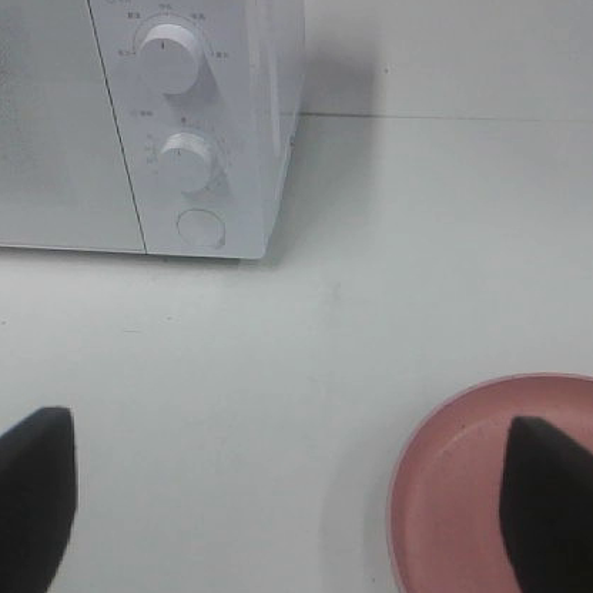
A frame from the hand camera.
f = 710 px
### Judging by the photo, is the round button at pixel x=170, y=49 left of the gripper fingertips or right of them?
left

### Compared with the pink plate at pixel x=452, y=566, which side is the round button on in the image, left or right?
left

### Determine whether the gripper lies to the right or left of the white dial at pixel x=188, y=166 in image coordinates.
right

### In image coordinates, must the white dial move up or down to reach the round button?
up

